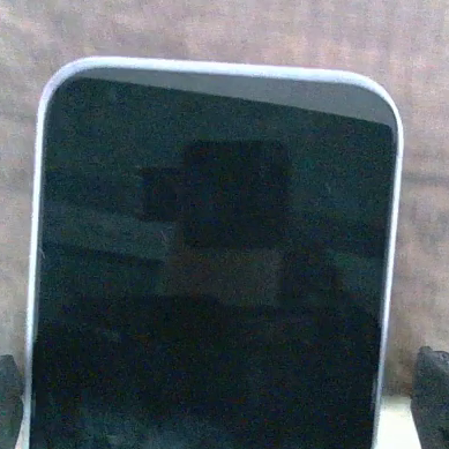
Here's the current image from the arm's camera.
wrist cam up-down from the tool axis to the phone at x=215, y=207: Up 4 centimetres.
